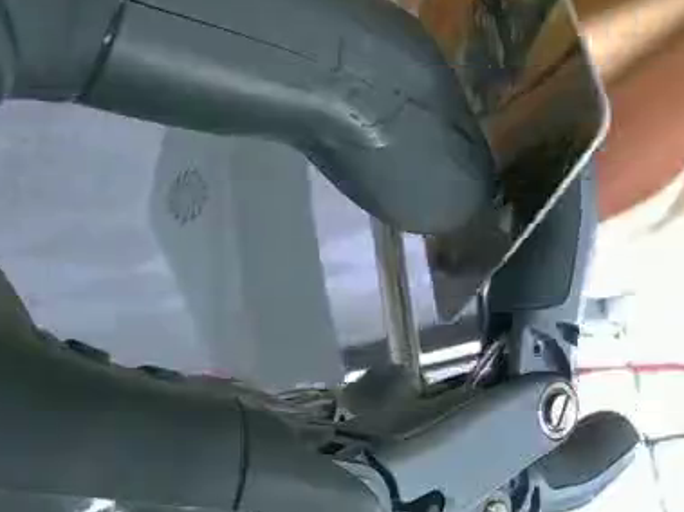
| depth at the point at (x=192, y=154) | 1.4 m. |
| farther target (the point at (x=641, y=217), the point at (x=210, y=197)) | The point at (x=210, y=197). |
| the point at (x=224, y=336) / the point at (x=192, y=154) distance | 0.3 m. |
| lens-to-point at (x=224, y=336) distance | 1.3 m. |
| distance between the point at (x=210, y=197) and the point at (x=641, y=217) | 0.9 m. |
